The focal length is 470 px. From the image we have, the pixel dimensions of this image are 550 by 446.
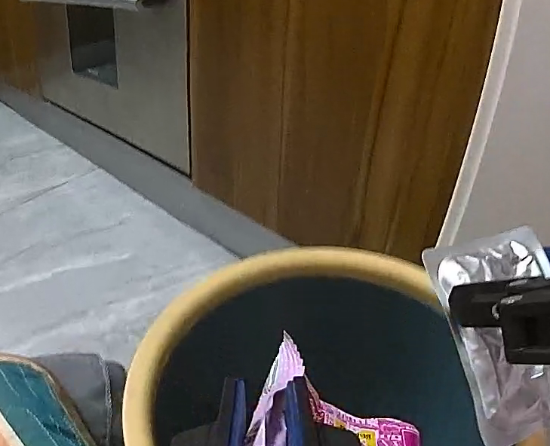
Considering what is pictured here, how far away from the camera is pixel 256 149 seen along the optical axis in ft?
1.995

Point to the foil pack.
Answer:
(502,270)

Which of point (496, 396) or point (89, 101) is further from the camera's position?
point (89, 101)

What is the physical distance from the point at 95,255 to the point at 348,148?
1.542 feet

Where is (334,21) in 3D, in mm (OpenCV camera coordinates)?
(62, -210, 448)

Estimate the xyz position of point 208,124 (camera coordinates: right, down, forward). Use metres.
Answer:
(-0.094, -0.142, 0.654)

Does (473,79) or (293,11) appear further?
(293,11)

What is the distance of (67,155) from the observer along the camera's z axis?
1037 millimetres

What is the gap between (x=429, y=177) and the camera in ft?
1.478

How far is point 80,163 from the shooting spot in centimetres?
100.6

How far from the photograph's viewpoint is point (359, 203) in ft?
1.729

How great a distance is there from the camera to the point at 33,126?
118.4 cm

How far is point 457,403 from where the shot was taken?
32.0 centimetres

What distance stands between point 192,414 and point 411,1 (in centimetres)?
39.6

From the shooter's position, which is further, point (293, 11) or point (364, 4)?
point (293, 11)

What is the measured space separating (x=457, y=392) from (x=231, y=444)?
297 mm

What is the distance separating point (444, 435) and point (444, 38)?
344 millimetres

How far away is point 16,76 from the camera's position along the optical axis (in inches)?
44.97
